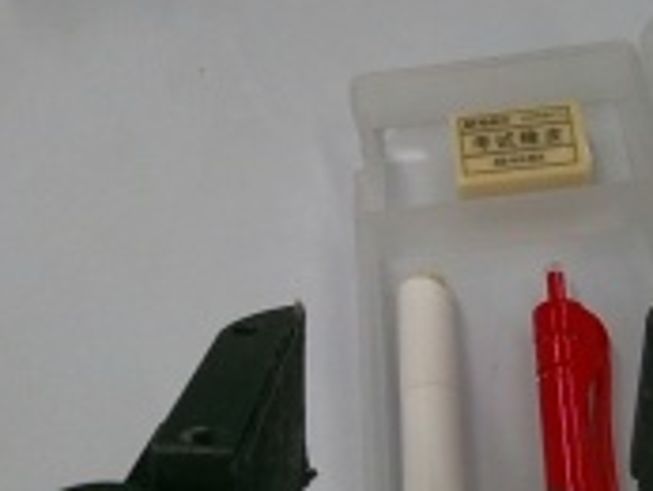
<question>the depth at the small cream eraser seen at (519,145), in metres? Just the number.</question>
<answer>0.198</answer>
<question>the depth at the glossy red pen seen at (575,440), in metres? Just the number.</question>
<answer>0.159</answer>
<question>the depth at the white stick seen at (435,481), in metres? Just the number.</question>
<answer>0.159</answer>
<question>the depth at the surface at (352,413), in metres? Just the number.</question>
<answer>0.185</answer>
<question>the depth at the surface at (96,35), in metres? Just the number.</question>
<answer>0.267</answer>
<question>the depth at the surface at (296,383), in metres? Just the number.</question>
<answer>0.095</answer>
